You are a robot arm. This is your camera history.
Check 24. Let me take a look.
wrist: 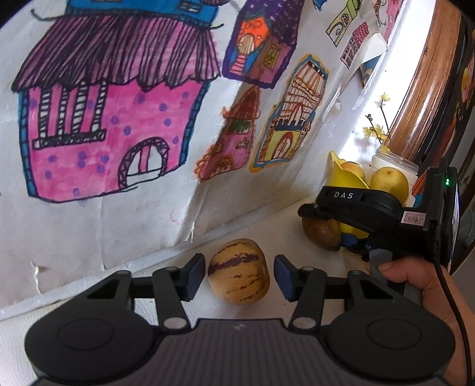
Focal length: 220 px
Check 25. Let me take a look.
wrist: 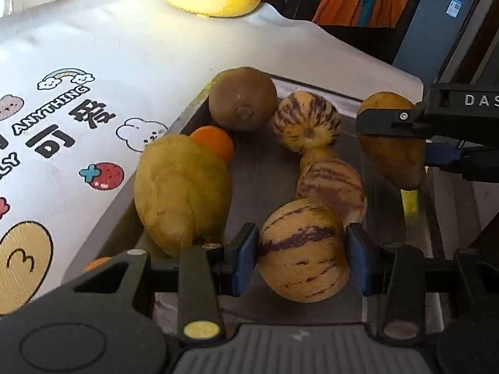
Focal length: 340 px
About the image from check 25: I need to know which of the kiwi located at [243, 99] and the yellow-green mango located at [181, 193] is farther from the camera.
the kiwi
